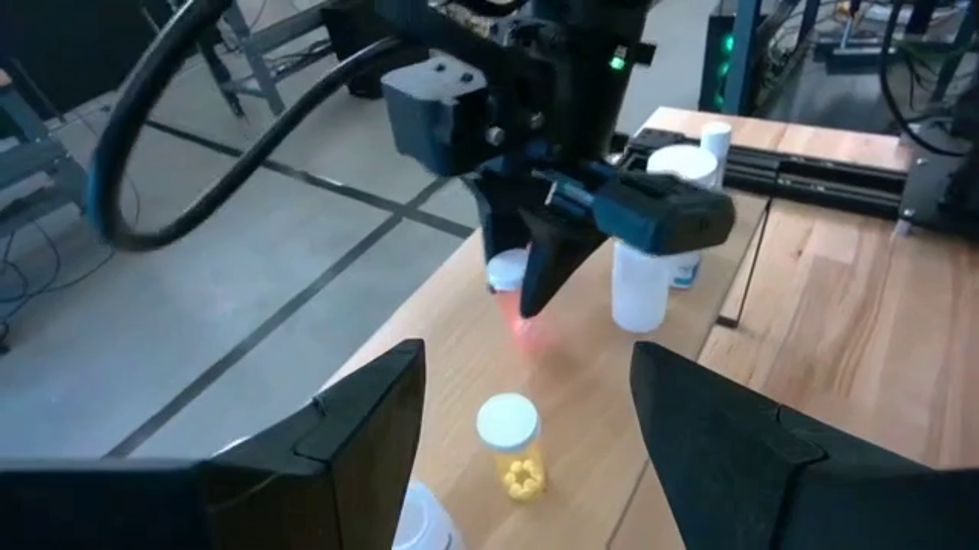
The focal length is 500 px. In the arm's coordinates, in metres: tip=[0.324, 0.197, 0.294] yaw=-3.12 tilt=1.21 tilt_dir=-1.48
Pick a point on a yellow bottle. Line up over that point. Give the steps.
Yellow bottle: at (508, 419)
Spot straight below the gripper: below the picture
Offset right in the picture ≈ -0.021 m
Offset up in the picture ≈ 0.051 m
Picture right, in the arm's axes = (cos(yaw), sin(yaw)) = (cos(-3.12), sin(-3.12)) = (-1.000, -0.022)
Picture up, in the arm's axes = (-sin(yaw), cos(yaw)) = (0.022, -1.000)
Move = offset right * picture right + offset up * picture up = -0.021 * (-1.000, -0.022) + 0.051 * (0.022, -1.000) = (0.022, -0.051) m
Target = tip + move = (0.324, 0.197) + (0.022, -0.051) = (0.346, 0.146) m
Distance to move = sqrt(0.022^2 + (-0.051)^2) = 0.056 m
Lined up to begin with (within 0.02 m)? 0.056 >= 0.02, so no
